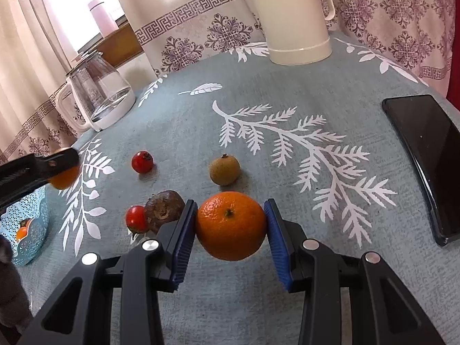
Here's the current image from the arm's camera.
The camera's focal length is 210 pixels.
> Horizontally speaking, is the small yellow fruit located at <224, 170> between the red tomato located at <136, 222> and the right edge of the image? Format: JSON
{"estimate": "yes"}
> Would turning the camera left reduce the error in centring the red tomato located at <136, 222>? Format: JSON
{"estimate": "yes"}
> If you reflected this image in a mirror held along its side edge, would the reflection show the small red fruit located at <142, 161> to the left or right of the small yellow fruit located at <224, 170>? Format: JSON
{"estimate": "right"}
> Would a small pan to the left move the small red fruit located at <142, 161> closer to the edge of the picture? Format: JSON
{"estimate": "no"}
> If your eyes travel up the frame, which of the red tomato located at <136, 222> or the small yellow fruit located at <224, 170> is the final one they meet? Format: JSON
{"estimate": "the small yellow fruit"}
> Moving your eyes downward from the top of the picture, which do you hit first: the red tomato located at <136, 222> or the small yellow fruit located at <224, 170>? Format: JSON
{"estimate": "the small yellow fruit"}
